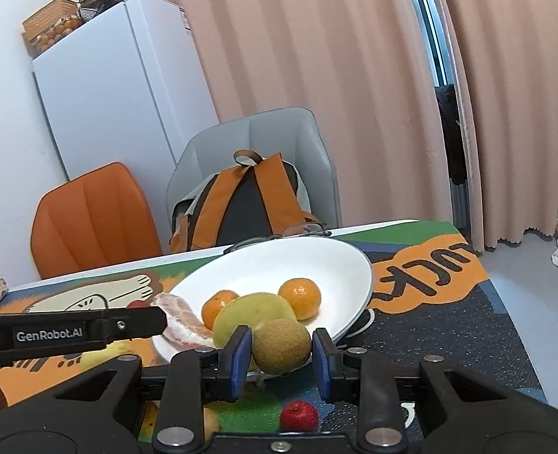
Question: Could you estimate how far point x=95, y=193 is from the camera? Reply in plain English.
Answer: I'd say 111.8 centimetres.

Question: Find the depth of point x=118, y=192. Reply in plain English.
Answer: That's 109.7 centimetres.

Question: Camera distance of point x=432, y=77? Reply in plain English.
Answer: Depth: 133.5 centimetres.

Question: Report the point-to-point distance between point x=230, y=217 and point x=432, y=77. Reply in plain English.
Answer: Somewhere around 114.4 centimetres.

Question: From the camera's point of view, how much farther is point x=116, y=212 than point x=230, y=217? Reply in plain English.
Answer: Something like 33.6 centimetres.

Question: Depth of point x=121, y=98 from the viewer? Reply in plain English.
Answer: It's about 107.2 centimetres away.

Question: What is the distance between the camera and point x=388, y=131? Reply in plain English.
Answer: I'd say 140.6 centimetres.

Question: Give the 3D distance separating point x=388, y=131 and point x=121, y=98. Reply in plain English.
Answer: I get 104.9 centimetres.

